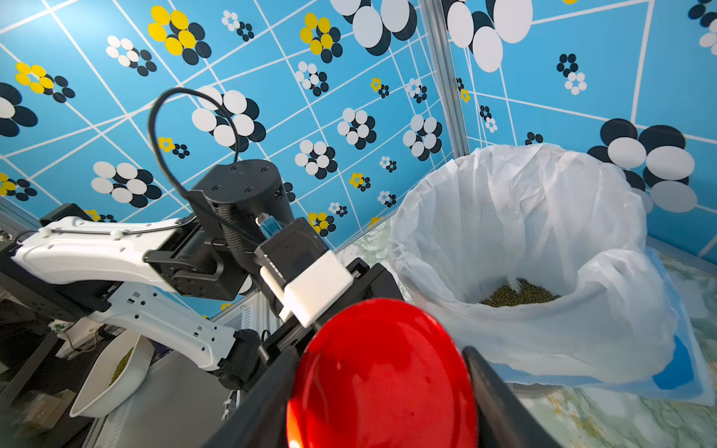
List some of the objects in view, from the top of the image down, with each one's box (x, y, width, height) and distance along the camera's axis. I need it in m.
white plastic bag: [390, 144, 287, 239], 0.304 m
white plastic container: [69, 330, 85, 88], 0.645 m

